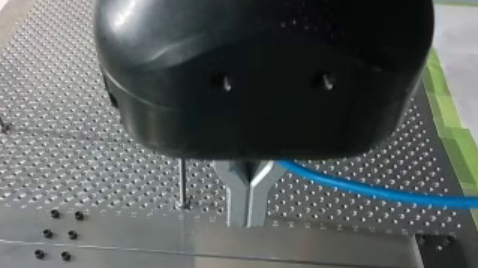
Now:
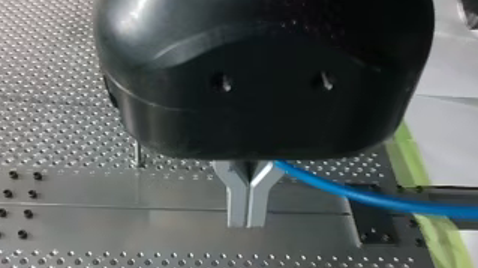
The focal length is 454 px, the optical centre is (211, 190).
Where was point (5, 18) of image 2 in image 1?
[61, 55]
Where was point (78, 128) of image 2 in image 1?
[124, 165]
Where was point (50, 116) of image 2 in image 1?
[97, 153]
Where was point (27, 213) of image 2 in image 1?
[65, 255]
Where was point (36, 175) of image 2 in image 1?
[78, 215]
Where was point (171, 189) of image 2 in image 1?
[217, 234]
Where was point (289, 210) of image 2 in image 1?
[350, 263]
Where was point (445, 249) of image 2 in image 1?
out of view
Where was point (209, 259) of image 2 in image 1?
out of view
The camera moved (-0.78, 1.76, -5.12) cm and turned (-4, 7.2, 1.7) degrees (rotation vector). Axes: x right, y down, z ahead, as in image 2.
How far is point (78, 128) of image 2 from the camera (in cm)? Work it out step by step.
Match in image 1: (124, 165)
Lens distortion: small
Without the rotation = (124, 165) rotated by (4, -7.2, -1.7) degrees = (61, 135)
Parallax in x = 61 - 78 = -17 px
Pixels from centre = 61 - 211 = -150 px
Depth = (focal length × move right - pixels from centre × move ahead) / parallax = (454 × (-0.78) - (-150) × (-5.12)) / (-17) = (-354.12 - 768) / (-17) = -1122.12 / (-17) = 66.0 cm
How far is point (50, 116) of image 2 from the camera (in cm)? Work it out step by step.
Match in image 1: (97, 153)
Lens distortion: small
Without the rotation = (97, 153) rotated by (4, -7.2, -1.7) degrees = (31, 123)
Parallax in x = 31 - 50 = -19 px
Pixels from centre = 31 - 211 = -180 px
Depth = (focal length × move right - pixels from centre × move ahead) / parallax = (454 × (-0.78) - (-180) × (-5.12)) / (-19) = (-354.12 - 921.6) / (-19) = -1275.72 / (-19) = 67.1 cm
